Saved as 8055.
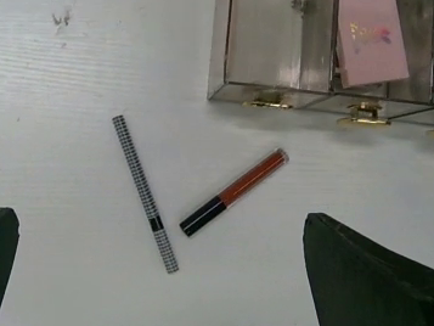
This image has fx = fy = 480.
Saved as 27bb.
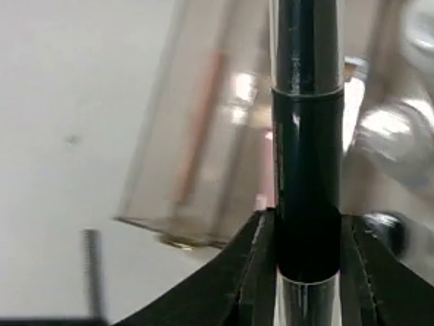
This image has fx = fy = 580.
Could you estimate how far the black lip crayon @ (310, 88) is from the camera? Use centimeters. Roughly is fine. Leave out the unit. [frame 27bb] 12
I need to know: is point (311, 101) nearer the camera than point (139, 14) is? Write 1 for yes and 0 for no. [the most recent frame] 1
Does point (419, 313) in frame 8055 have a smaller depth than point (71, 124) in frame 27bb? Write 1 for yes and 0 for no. 1
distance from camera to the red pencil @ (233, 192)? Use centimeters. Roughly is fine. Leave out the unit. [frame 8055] 38
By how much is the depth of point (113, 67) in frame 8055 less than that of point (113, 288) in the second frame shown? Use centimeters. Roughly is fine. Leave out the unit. 13
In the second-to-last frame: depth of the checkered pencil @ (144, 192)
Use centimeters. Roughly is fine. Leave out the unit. 37
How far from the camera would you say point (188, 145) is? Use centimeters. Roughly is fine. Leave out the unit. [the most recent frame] 49
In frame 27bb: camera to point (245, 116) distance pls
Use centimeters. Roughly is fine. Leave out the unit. 47
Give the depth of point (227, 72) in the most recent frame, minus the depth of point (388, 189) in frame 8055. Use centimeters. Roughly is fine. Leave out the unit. 7
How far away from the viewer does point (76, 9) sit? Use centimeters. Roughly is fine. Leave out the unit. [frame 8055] 37
